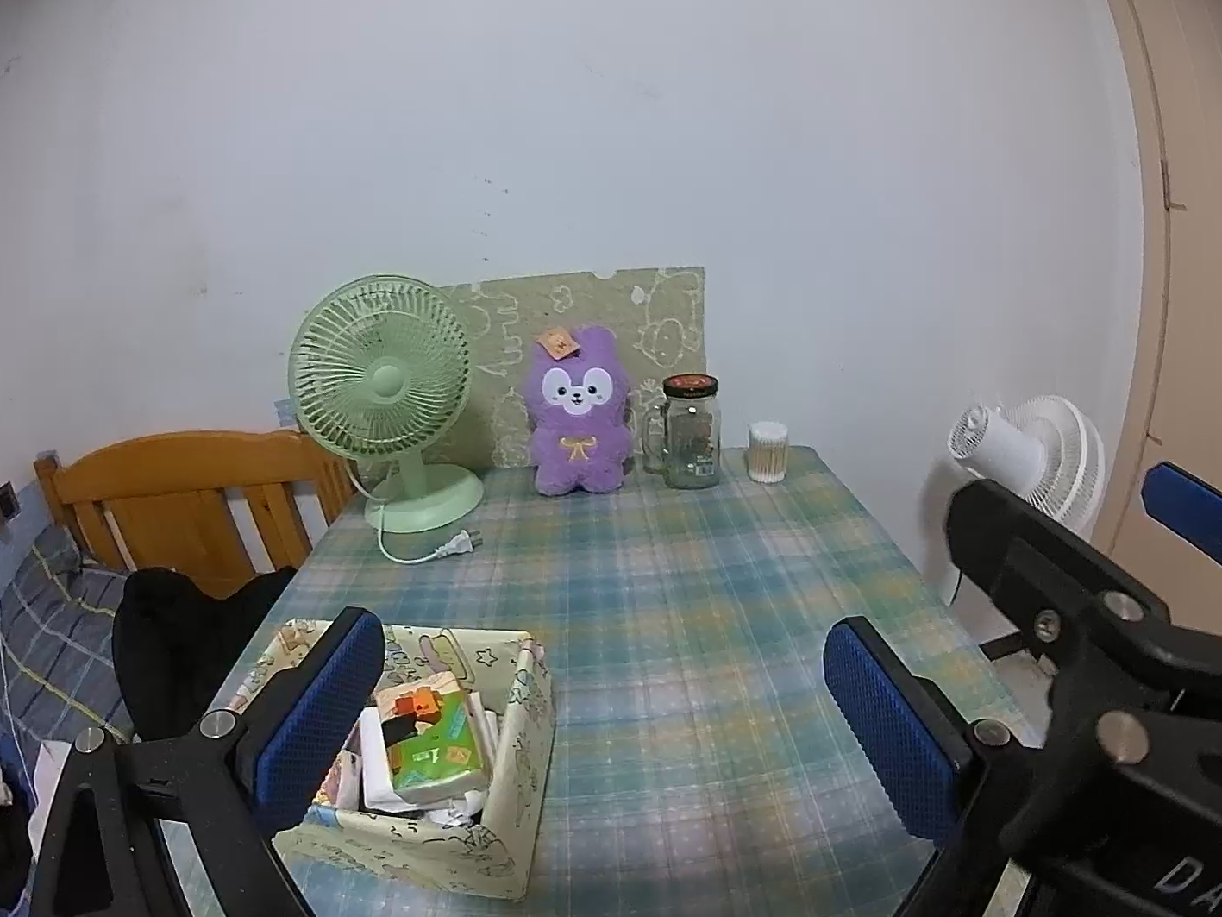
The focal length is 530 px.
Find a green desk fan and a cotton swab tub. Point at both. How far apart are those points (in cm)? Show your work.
Green desk fan: pixel (389, 402), depth ~ 54.0 cm
Cotton swab tub: pixel (768, 451), depth ~ 68.0 cm
Difference across the image ~ 45.4 cm
Depth difference = 68.0 - 54.0 = 14.0 cm
Total distance = sqrt(difference across the image**2 + depth difference**2) = sqrt(45.4**2 + 14.0**2) = 47.5 cm
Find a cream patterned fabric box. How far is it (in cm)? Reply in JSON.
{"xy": [458, 773], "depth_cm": 24.1}
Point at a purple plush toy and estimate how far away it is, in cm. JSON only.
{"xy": [579, 415], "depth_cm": 67.8}
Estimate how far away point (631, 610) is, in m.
0.488
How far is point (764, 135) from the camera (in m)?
0.622
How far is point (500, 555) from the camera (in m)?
0.589
